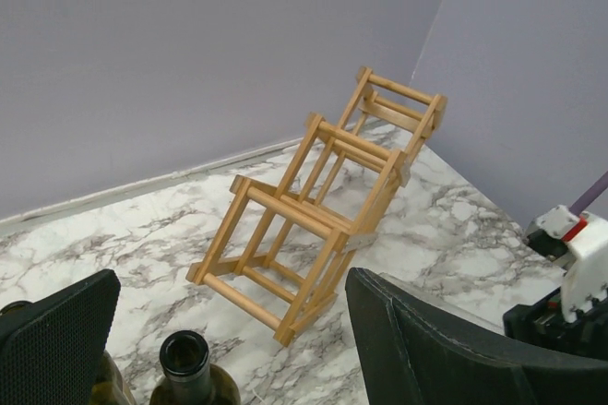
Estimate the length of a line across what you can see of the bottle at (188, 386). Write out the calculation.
Actual size ≈ 6.2 cm
Edges: (157, 386), (236, 386)
Size in the image = 236 − 157 = 79 px
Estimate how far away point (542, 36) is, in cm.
64.1
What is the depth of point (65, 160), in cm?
64.6
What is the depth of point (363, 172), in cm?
79.3
